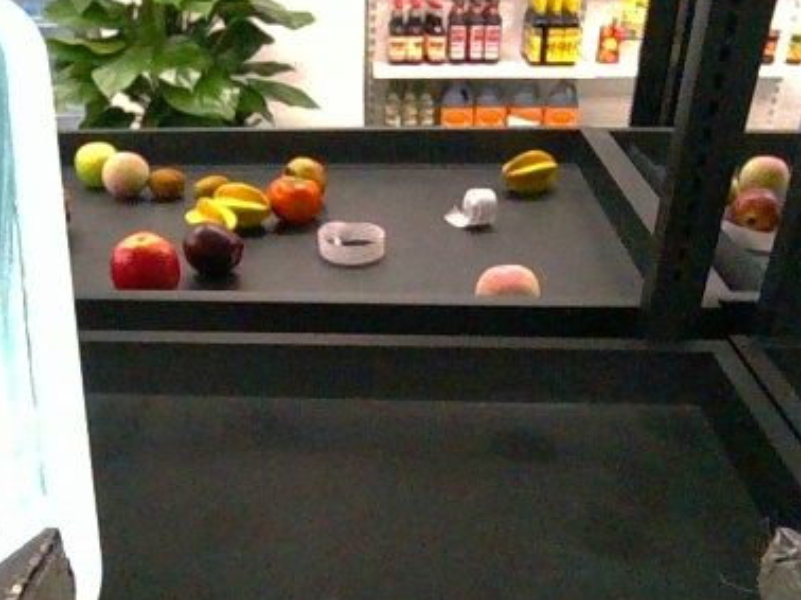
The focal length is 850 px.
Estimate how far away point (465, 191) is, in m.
1.460
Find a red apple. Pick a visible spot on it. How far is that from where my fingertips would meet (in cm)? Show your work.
Where the fingertips would meet: pixel (395, 549), depth ≈ 10.0 cm
Red apple: pixel (147, 263), depth ≈ 110.1 cm
Ahead = object depth − fingertip depth = 110.1 − 10.0 = 100.1 cm
Right of the fingertips ≈ -24.5 cm
Down from the fingertips ≈ -14.8 cm
Straight-line distance = √(ahead² + right² + down²) = √(100.1² + (-24.5)² + (-14.8)²) = 104.1 cm
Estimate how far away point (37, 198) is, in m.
0.306
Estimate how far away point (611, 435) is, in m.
0.852
